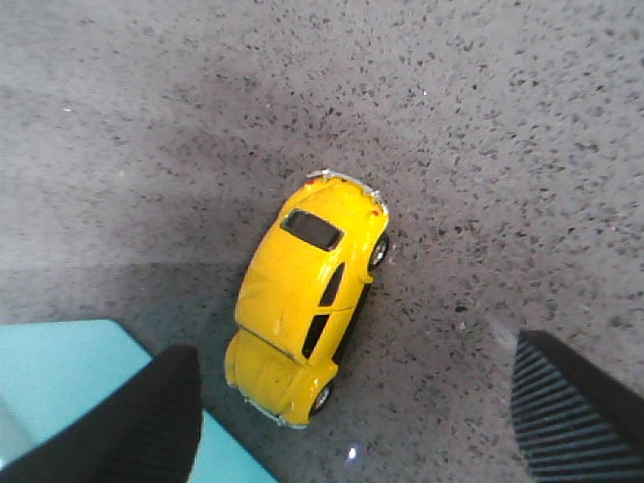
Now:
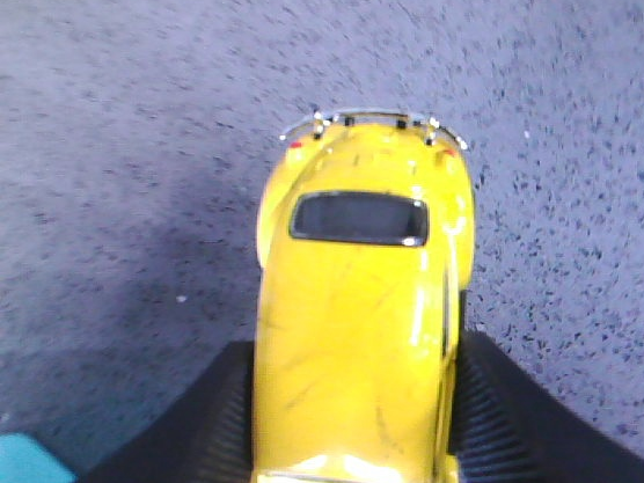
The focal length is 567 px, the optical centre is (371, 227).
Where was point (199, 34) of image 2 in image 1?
out of view
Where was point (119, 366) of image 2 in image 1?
[177, 265]
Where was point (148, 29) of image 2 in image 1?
out of view
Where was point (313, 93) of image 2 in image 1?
[318, 6]
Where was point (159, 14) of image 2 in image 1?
out of view
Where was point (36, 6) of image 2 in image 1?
out of view
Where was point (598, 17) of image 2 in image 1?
out of view
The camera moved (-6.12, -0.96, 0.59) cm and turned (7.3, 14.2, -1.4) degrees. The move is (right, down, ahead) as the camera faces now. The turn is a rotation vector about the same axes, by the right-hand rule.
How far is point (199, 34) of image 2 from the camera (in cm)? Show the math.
Same point in image 1: out of view, so can't triangulate
Estimated depth ≈ 26.6 cm
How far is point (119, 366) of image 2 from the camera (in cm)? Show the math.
Same point in image 1: (177, 265)
Lens distortion: small
Without the rotation = (177, 265) rotated by (-7.3, -14.2, 1.4) degrees = (-6, 341)
Parallax in x = -6 - 119 = -125 px
Pixels from centre = -6 - 371 = -377 px
Depth = (focal length · move right - pixels from centre · move ahead) / parallax = (567 · (-6.12) - (-377) · 0.59) / (-125) = (-3470.04 - (-222.43)) / (-125) = -3247.61 / (-125) = 26.0 cm
